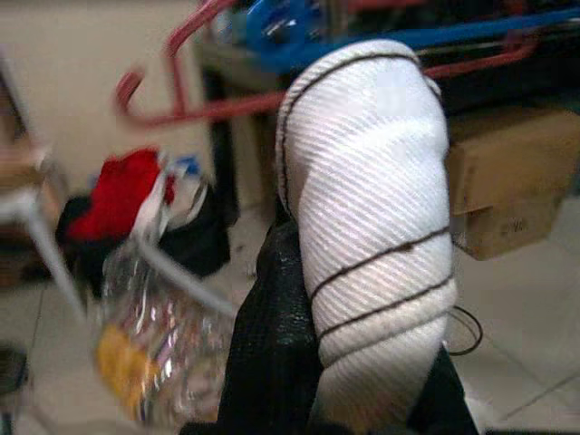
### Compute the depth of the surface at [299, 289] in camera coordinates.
~62 millimeters

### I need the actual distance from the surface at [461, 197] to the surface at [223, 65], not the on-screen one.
~746 millimeters

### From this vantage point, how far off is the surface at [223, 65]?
~899 millimeters

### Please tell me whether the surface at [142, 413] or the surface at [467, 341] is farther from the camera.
the surface at [467, 341]

